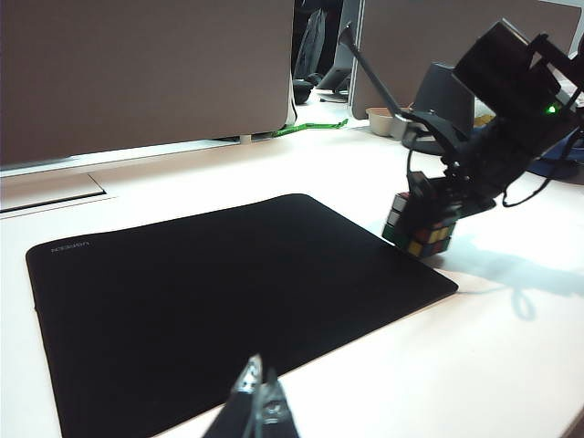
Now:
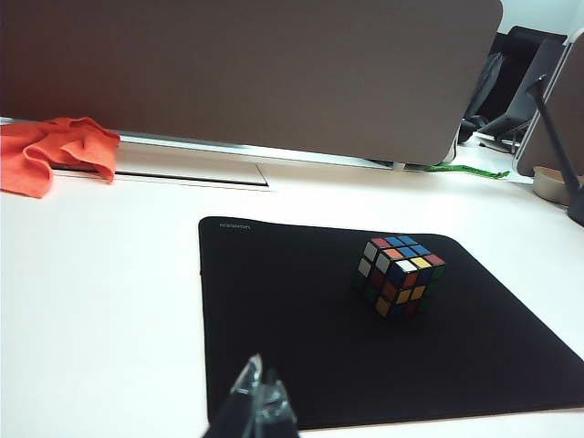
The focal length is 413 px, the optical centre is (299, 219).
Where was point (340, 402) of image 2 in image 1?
[212, 384]
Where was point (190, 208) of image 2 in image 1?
[13, 242]
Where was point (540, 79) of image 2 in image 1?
[347, 27]
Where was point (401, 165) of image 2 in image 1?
[248, 137]
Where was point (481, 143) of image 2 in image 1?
[321, 99]
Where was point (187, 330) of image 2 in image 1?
[29, 375]
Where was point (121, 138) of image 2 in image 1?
out of view
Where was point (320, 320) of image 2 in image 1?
[182, 312]
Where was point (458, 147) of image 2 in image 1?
[299, 107]
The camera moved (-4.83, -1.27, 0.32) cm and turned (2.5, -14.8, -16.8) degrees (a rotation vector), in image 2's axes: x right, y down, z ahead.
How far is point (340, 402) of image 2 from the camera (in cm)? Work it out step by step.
Match in image 1: (212, 384)
Lens distortion: small
Without the rotation = (212, 384) rotated by (-2.5, 14.8, 16.8) degrees = (272, 382)
Shift in x = 272 - 340 = -68 px
Pixels from centre = 272 - 299 = -27 px
Depth = (focal length × move right - pixels from centre × move ahead) / shift = (413 × (-4.83) - (-27) × 0.32) / (-68) = (-1994.79 - (-8.64)) / (-68) = -1986.15 / (-68) = 29.2 cm
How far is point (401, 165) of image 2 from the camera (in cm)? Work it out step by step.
Match in image 1: (248, 137)
Lens distortion: small
Without the rotation = (248, 137) rotated by (-2.5, 14.8, 16.8) degrees = (377, 159)
Shift in x = 377 - 401 = -24 px
Pixels from centre = 377 - 299 = 78 px
Depth = (focal length × move right - pixels from centre × move ahead) / shift = (413 × (-4.83) - 78 × 0.32) / (-24) = (-1994.79 - 24.96) / (-24) = -2019.75 / (-24) = 84.2 cm
